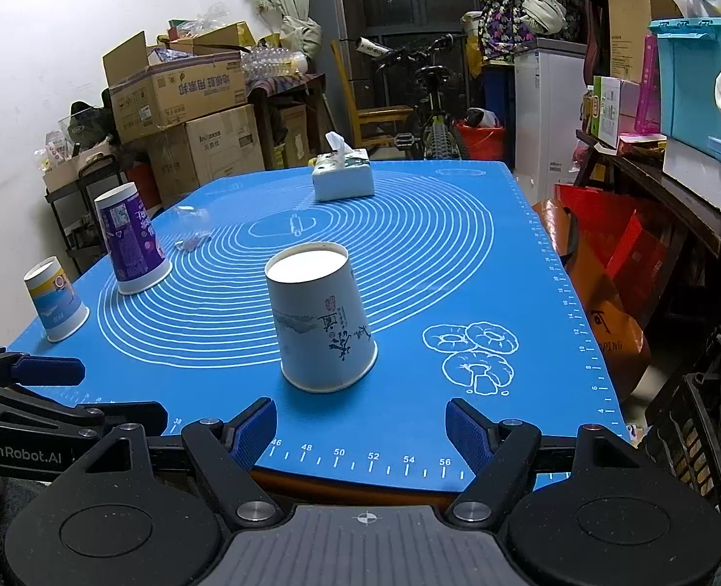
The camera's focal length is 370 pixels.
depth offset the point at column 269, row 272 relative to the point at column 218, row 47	-91.8 cm.
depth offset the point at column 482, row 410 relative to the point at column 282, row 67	-118.3 cm.
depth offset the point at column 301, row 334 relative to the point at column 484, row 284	-10.0 cm.
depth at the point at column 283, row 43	166.6 cm.
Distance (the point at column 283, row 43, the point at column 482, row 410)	213.2 cm.
